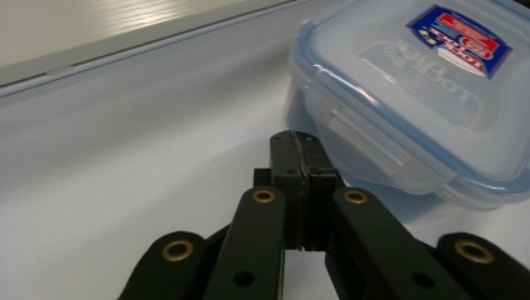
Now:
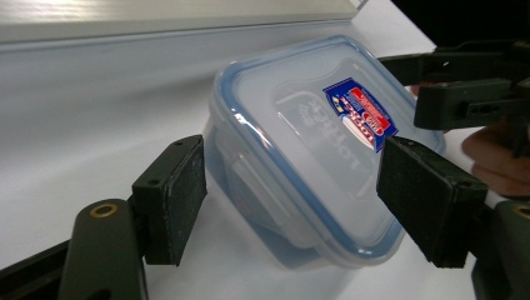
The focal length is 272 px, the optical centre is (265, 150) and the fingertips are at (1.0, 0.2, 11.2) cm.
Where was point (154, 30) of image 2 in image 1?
[215, 20]
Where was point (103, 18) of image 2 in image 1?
[167, 19]
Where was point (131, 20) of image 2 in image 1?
[192, 15]
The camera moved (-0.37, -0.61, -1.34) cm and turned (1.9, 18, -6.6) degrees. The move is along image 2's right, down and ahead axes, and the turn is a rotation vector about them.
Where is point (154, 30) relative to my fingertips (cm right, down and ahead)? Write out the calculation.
Same point in image 1: (215, 20)
Lens distortion: small
Without the rotation = (215, 20) rotated by (-1.9, -18, 6.6) degrees = (137, 7)
Shift in y = 7 − 30 = -23 px
Pixels from centre = 7 − 150 = -143 px
Depth = (focal length × move down − pixels from centre × move ahead) / shift = (272 × (-0.61) − (-143) × (-1.34)) / (-23) = (-165.92 − 191.62) / (-23) = -357.54 / (-23) = 15.5 cm
Right of the camera = (x − centre x) × depth / focal length = (154 − 265) × 15.5 / 272 = -6.3 cm
Down from the camera = (y − centre y) × depth / focal length = (30 − 150) × 15.5 / 272 = -6.8 cm
From the fingertips = (right, down, depth) − fingertips = (-6.3, -6.8, 15.5) − (1.0, 0.2, 11.2) = (-7.3, -7.0, 4.3) cm
Would closing now pinch that exact spot? no
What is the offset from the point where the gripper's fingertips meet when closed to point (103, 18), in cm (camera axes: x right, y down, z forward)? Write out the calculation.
Same point in image 1: (167, 19)
Lens distortion: small
Without the rotation = (167, 19) rotated by (-1.9, -18, 6.6) degrees = (77, -9)
Shift in y = -9 − 18 = -27 px
Pixels from centre = -9 − 150 = -159 px
Depth = (focal length × move down − pixels from centre × move ahead) / shift = (272 × (-0.61) − (-159) × (-1.34)) / (-27) = (-165.92 − 213.06) / (-27) = -378.98 / (-27) = 14.0 cm
Right of the camera = (x − centre x) × depth / focal length = (103 − 265) × 14.0 / 272 = -8.3 cm
Down from the camera = (y − centre y) × depth / focal length = (18 − 150) × 14.0 / 272 = -6.8 cm
From the fingertips = (right, down, depth) − fingertips = (-8.3, -6.8, 14.0) − (1.0, 0.2, 11.2) = (-9.3, -7.0, 2.8) cm
Would closing now pinch that exact spot? no
